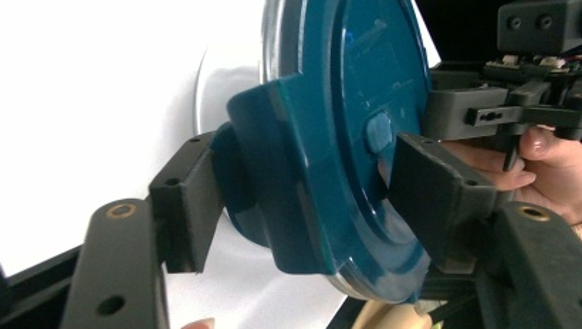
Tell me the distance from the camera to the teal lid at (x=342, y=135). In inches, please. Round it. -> 4 inches
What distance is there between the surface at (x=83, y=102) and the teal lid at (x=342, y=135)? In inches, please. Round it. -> 4 inches
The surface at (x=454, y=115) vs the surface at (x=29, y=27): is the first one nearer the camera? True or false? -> false
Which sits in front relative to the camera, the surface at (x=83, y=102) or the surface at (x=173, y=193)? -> the surface at (x=173, y=193)
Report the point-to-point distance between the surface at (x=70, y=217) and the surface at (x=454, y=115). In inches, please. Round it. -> 6 inches
